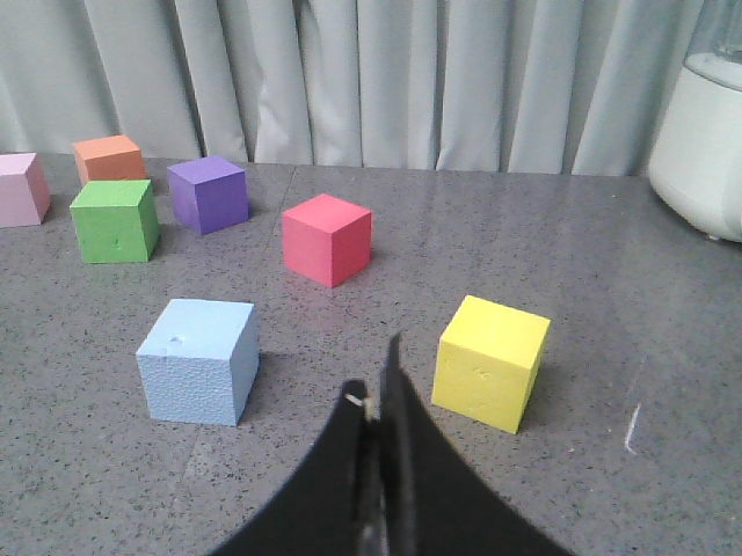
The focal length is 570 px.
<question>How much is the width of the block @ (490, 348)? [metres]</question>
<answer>0.063 meters.</answer>
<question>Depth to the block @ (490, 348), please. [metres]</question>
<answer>0.373 meters.</answer>
